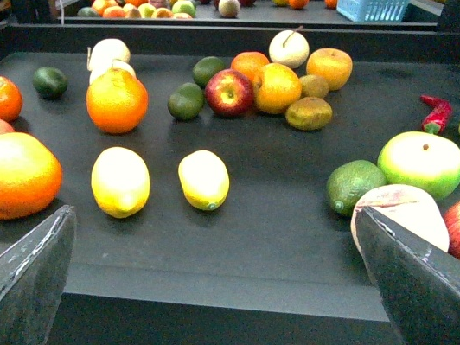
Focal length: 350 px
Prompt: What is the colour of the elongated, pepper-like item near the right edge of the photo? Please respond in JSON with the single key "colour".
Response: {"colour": "red"}

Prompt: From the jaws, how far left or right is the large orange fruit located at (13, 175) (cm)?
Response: 18.9 to the left

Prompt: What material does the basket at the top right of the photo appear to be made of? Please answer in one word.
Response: Plastic

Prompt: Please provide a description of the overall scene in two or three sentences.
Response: Many pieces of fruit and other produce, in yellow, orange, green and red, are spread across a dark, flat surface. Two gripper fingers enter the view from the lower left and lower right corners. More produce and part of a light blue basket can be seen along the top edge of the photo.

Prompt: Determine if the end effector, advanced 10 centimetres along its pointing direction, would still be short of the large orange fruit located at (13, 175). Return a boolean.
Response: true

